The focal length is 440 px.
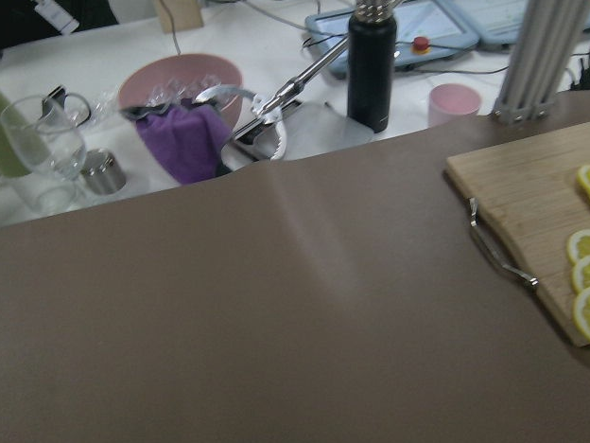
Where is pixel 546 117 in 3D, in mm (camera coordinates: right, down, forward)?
(284, -117, 493)

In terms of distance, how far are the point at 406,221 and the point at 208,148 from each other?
26.7 cm

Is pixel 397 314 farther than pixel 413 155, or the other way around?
pixel 413 155

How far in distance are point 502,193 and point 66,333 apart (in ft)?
1.45

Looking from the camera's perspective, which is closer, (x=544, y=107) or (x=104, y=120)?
(x=544, y=107)

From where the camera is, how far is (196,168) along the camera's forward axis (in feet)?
1.87

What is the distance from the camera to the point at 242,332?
38.6 cm

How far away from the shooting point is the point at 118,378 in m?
0.37

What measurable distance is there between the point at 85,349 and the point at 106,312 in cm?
3.5

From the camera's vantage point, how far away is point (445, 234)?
43.1 centimetres

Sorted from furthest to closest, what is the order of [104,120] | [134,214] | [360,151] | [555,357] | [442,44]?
[442,44] → [104,120] → [360,151] → [134,214] → [555,357]

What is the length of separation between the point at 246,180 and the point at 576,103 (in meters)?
0.39

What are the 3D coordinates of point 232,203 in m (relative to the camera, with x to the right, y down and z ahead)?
(-0.065, -0.018, 0.458)

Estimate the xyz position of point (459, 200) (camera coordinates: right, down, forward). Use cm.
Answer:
(16.9, -2.2, 45.1)

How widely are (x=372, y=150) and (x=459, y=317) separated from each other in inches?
7.96

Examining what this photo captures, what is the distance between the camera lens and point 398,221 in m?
0.44

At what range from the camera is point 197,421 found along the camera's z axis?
1.145 ft

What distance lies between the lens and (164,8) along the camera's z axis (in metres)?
0.86

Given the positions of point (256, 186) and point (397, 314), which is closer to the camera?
point (397, 314)

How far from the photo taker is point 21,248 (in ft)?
1.44

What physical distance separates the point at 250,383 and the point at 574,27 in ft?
1.44

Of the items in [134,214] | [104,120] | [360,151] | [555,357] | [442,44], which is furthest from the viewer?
[442,44]

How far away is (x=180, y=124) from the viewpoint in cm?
53.8
